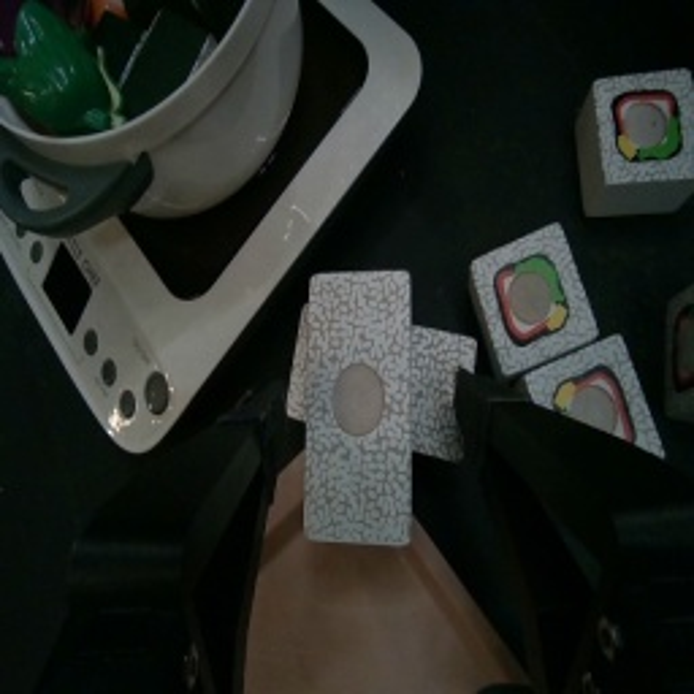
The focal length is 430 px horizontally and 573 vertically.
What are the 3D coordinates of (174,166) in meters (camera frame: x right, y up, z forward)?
(-0.067, 0.051, 0.163)

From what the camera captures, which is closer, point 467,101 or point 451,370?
point 451,370

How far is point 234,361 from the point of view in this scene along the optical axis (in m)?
0.200

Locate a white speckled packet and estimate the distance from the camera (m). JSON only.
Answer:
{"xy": [361, 407], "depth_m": 0.154}

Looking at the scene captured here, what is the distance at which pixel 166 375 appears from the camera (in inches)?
7.20

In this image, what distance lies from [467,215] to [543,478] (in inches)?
4.79

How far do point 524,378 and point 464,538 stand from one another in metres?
0.053

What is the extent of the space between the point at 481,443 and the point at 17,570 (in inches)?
8.38

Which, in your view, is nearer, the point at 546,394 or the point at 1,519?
the point at 546,394

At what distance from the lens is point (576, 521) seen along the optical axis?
82mm

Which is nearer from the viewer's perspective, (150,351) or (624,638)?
(624,638)

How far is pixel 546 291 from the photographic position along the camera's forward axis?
168 mm

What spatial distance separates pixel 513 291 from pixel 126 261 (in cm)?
17.1

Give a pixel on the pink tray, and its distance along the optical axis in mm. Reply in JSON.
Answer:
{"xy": [378, 611], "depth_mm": 168}

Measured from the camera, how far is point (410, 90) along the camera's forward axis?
0.184 meters

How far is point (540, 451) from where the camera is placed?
9.3 centimetres

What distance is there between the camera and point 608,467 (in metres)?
0.083

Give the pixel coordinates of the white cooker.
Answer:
(164,109)

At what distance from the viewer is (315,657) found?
169 millimetres

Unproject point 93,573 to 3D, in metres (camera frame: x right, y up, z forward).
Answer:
(-0.042, -0.028, 0.070)
